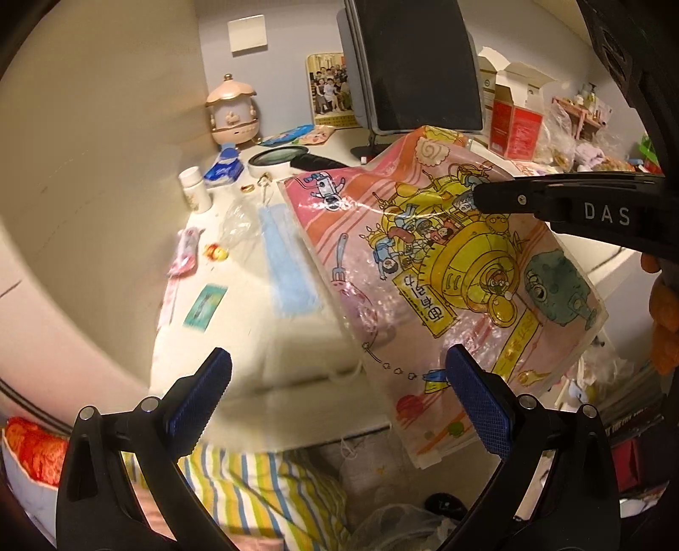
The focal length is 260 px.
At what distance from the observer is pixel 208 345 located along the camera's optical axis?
184mm

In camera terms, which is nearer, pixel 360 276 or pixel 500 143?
pixel 360 276

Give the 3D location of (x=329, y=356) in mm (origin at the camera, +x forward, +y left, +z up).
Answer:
(176, 6, -56)

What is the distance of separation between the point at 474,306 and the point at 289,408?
5.37 inches

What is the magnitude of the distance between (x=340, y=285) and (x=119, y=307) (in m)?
0.17

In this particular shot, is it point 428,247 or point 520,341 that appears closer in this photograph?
point 520,341

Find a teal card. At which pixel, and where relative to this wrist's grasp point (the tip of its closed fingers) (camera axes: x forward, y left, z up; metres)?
(206,305), offset (0.080, 0.116, 0.008)

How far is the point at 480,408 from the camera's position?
2.87 inches

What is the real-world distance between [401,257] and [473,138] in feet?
1.93

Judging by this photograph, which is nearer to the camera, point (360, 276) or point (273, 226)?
point (360, 276)

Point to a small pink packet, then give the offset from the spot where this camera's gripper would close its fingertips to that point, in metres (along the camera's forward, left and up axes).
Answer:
[183, 250], offset (0.116, 0.167, 0.061)

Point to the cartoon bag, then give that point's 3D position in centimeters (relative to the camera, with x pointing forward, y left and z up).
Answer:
(446, 271), at (13.8, -6.1, 0.2)

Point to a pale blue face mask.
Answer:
(289,259)

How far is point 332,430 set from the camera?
151 millimetres

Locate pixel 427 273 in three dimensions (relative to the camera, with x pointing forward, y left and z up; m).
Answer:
(0.141, -0.051, 0.001)

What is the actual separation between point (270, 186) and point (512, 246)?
328 mm

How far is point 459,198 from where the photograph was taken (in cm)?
14.4

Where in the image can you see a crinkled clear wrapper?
(240, 225)

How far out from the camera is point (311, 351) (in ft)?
0.59

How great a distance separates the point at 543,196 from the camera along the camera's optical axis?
8.2cm

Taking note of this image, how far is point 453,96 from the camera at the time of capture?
12.13 inches

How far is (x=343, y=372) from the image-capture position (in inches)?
6.86
